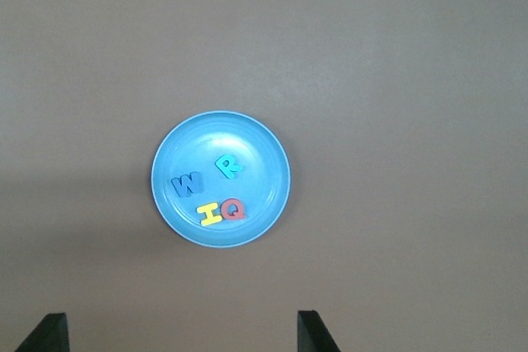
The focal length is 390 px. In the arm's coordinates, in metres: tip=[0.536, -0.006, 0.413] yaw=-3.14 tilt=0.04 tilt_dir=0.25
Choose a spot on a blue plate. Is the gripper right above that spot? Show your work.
Blue plate: pixel (221, 168)
Going straight down, the gripper lands at: (210, 180)
Offset right in the picture ≈ 0.017 m
Offset up in the picture ≈ 0.018 m
Picture right, in the arm's axes = (cos(yaw), sin(yaw)) = (cos(-3.14), sin(-3.14)) = (-1.000, -0.002)
Picture up, in the arm's axes = (-sin(yaw), cos(yaw)) = (0.002, -1.000)
Move = offset right × picture right + offset up × picture up = 0.017 × (-1.000, -0.002) + 0.018 × (0.002, -1.000) = (-0.017, -0.018) m
Goal = tip + move = (0.536, -0.006) + (-0.017, -0.018) = (0.519, -0.024) m
Length of the move = √((-0.017)² + (-0.018)²) = 0.025 m
Lined up (within 0.02 m)? 0.025 ≥ 0.02, so no
